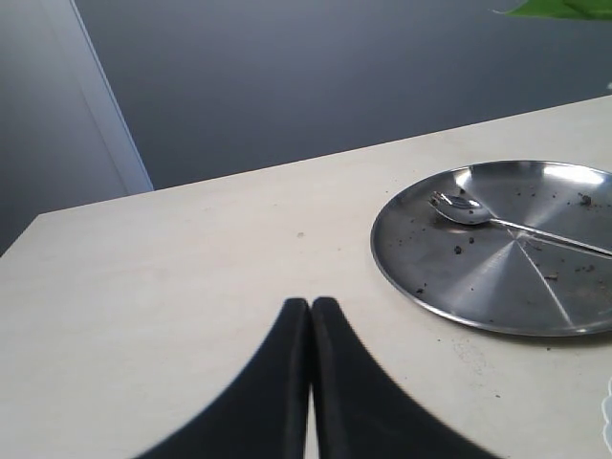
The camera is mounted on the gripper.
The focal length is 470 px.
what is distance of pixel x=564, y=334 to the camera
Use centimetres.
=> About 33.6 cm.
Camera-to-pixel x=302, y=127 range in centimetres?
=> About 111.2 cm.
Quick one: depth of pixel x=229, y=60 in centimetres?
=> About 102.3 cm.
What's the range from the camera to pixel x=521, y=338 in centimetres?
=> About 35.2 cm.
